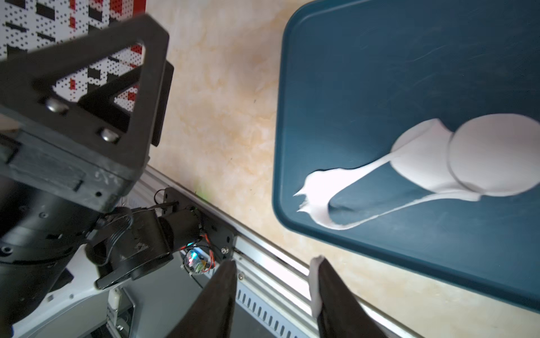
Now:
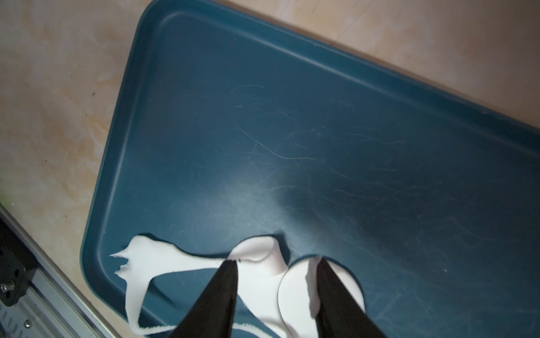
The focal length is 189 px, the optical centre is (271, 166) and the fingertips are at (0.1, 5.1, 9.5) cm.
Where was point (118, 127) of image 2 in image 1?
[281, 109]
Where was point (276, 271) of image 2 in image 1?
[441, 139]
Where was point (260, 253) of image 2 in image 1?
[421, 132]
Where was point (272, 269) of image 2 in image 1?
[438, 138]
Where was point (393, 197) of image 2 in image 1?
out of view
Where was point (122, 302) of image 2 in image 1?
[311, 227]
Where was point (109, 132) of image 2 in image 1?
[277, 115]
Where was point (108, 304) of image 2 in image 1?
[301, 233]
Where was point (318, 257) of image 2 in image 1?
[481, 115]
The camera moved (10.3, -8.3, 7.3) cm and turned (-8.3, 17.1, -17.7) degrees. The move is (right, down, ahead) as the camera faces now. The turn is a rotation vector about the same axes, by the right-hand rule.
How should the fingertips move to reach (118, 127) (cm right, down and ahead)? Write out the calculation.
In image 1: (281, 109)
Lens distortion: small
Corrected for the turn = (281, 109) rotated by (8.3, -17.1, 17.7) degrees = (246, 74)
Disparity in x = 246 - 118 = 128 px
Pixels from centre = 246 - 271 = -25 px
Depth = (focal length · move right - pixels from centre · move ahead) / disparity = (189 · 10.3 - (-25) · 7.3) / 128 = (1946.7 - (-182.5)) / 128 = 2129.2 / 128 = 16.6 cm
Right of the camera ≈ -13.5 cm
Down from the camera ≈ -3.1 cm
Offset = (right, down, depth) - fingertips = (-13.5, -3.1, 16.6) - (0.1, 5.1, 9.5) = (-13.6, -8.2, 7.1) cm
Between the fingers? no
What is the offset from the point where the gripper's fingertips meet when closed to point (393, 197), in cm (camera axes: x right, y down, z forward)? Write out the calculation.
In image 1: out of view, so can't triangulate
Depth ≈ 12.7 cm
Right of the camera ≈ 8.2 cm
Down from the camera ≈ 1.9 cm
Offset = (right, down, depth) - fingertips = (8.2, 1.9, 12.7) - (0.1, 5.1, 9.5) = (8.1, -3.2, 3.2) cm
Between the fingers? no
